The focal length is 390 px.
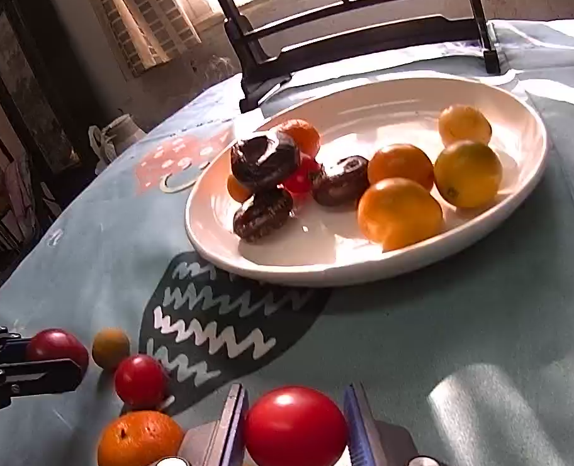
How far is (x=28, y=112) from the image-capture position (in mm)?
1515

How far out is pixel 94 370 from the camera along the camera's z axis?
23.5cm

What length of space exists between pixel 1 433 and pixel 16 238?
3010mm

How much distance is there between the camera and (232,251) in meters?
0.245

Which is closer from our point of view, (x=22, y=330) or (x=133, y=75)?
(x=22, y=330)

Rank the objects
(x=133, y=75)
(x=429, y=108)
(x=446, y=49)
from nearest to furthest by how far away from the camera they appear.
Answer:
(x=429, y=108), (x=446, y=49), (x=133, y=75)

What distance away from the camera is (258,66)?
56.9 centimetres

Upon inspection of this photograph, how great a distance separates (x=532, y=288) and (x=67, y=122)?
1.777 metres

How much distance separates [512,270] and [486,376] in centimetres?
6.1

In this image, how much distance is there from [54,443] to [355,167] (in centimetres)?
26.7

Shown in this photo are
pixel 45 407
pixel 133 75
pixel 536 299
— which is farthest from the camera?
pixel 133 75

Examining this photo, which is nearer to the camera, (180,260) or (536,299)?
(536,299)

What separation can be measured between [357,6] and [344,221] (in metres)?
0.379

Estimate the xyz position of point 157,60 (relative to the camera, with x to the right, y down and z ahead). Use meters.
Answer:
(-0.425, -0.589, 1.152)

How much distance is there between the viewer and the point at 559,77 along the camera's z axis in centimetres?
29.6

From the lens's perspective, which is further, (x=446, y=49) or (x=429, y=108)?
(x=446, y=49)

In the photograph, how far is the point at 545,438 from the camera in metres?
0.098

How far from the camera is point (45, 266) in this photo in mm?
424

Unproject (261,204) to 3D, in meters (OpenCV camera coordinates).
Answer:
(-0.016, -0.018, 0.244)

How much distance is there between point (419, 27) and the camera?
1.475ft

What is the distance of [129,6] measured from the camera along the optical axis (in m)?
1.074

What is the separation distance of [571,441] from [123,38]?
4.559 feet

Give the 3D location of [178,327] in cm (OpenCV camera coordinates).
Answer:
(-7.0, 5.9, 23.7)
